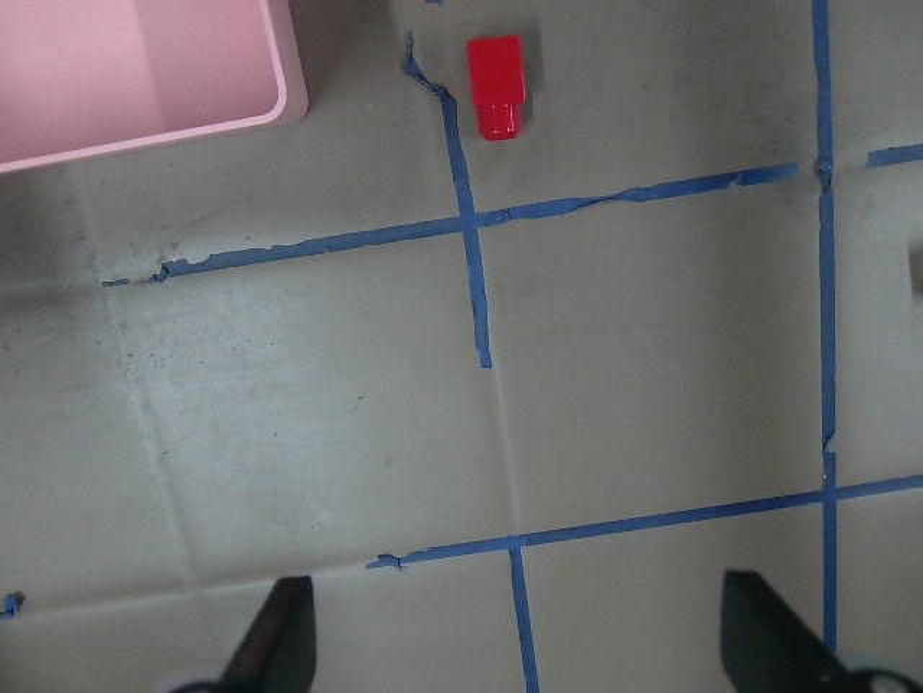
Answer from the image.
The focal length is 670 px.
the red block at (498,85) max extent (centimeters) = 6
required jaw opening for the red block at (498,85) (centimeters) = 3
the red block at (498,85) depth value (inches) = 16
